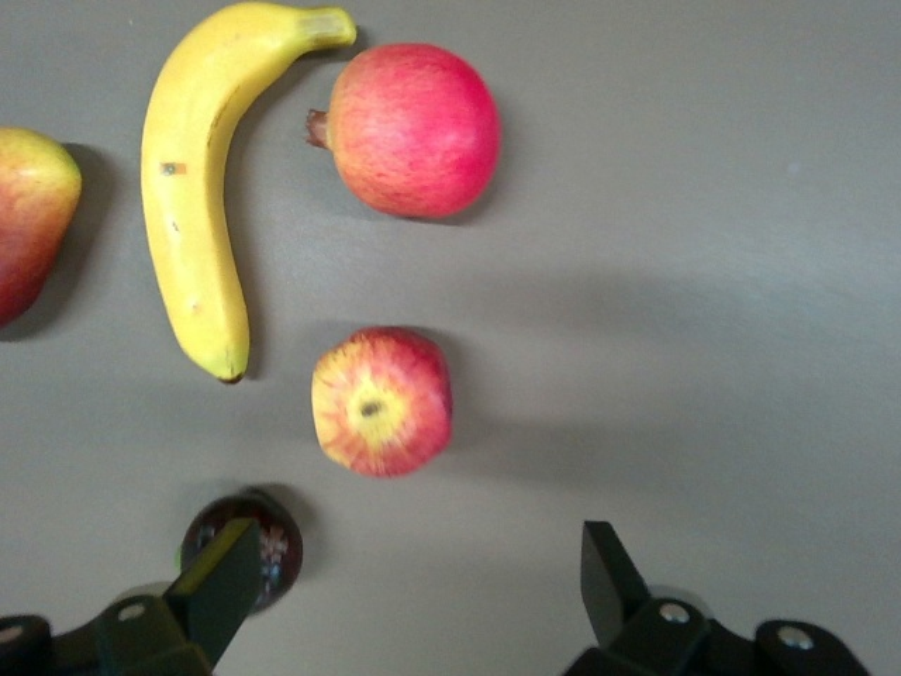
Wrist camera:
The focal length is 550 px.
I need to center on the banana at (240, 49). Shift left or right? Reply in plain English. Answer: To grasp the banana at (240, 49), the jaws have to slide left.
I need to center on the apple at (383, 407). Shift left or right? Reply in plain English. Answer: To grasp the apple at (383, 407), the jaws have to slide left.
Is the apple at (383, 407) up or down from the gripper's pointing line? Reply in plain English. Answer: For pointing at the apple at (383, 407), the required vertical shift in the end effector's frame is up.
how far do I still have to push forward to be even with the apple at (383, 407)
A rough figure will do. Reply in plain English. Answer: For the fingertips to be even with the apple at (383, 407), the arm must advance 3 inches.
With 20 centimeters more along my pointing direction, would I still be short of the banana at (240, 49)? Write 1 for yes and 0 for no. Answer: 0
